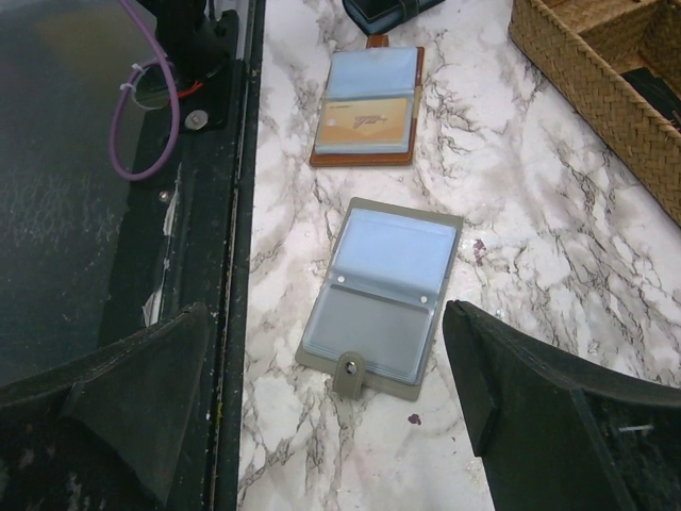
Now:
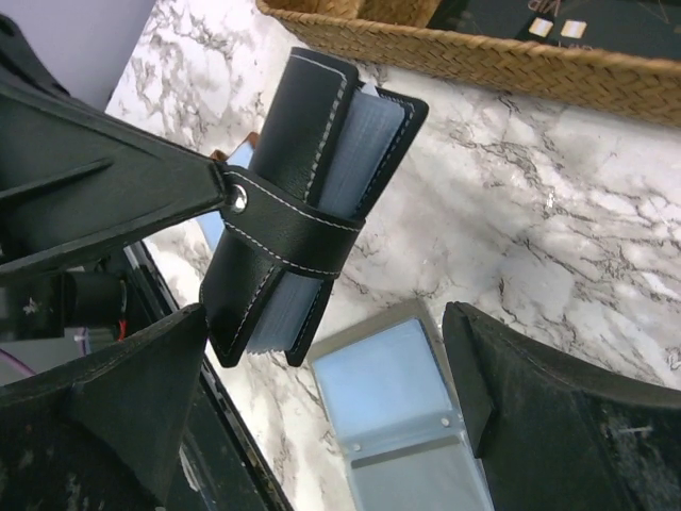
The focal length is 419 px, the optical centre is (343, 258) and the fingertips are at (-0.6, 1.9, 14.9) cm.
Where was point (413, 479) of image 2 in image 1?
[372, 318]
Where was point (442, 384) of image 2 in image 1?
[442, 277]
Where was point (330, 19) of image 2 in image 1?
[559, 21]
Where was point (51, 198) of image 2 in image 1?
out of view
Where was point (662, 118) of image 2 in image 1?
out of view
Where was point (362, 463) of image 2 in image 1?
[340, 288]
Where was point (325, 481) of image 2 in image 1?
[292, 289]
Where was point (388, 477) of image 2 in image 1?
[354, 308]
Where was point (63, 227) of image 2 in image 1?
out of view
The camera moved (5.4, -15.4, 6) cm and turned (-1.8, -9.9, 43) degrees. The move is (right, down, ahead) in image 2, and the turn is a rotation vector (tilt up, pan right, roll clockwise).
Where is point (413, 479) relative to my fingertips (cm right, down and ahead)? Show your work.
Same point in image 1: (372, 318)
Lens distortion: small
Corrected for the turn = (372, 318) rotated by (1.8, 9.9, -43) degrees = (469, 244)
Parallax in y = 244 - 479 = -235 px
Pixels from centre = 244 - 258 = -14 px
Depth = (focal length * move down - pixels from centre * move ahead) / parallax = (419 * (-15.4) - (-14) * 6) / (-235) = (-6452.6 - (-84)) / (-235) = -6368.6 / (-235) = 27.1 cm
Right of the camera: about 4.5 cm
Down from the camera: about 14.5 cm
From the fingertips = (right, down, depth) - fingertips = (4.5, 14.5, 27.1) - (-0.6, 1.9, 14.9) = (5.1, 12.6, 12.2) cm
Between the fingers? no
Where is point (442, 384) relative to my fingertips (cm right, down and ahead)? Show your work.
Same point in image 1: (442, 277)
Lens distortion: small
Corrected for the turn = (442, 277) rotated by (1.8, 9.9, -43) degrees = (496, 162)
Parallax in y = 162 - 384 = -222 px
Pixels from centre = 162 - 258 = -96 px
Depth = (focal length * move down - pixels from centre * move ahead) / parallax = (419 * (-15.4) - (-96) * 6) / (-222) = (-6452.6 - (-576)) / (-222) = -5876.6 / (-222) = 26.5 cm
Right of the camera = (x - centre x) * depth / focal length = (442 - 343) * 26.5 / 419 = 6.3 cm
Down from the camera = (y - centre y) * depth / focal length = (384 - 258) * 26.5 / 419 = 8.0 cm
From the fingertips = (right, down, depth) - fingertips = (6.3, 8.0, 26.5) - (-0.6, 1.9, 14.9) = (6.9, 6.1, 11.6) cm
Between the fingers? no
